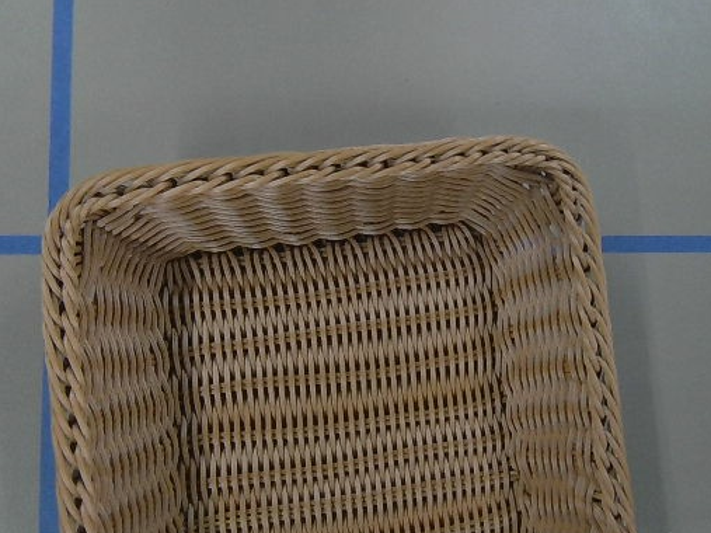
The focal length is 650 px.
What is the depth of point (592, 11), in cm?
39.2
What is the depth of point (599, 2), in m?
0.393
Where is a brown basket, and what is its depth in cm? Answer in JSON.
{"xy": [333, 368], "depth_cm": 34.2}
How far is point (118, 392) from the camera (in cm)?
30.1
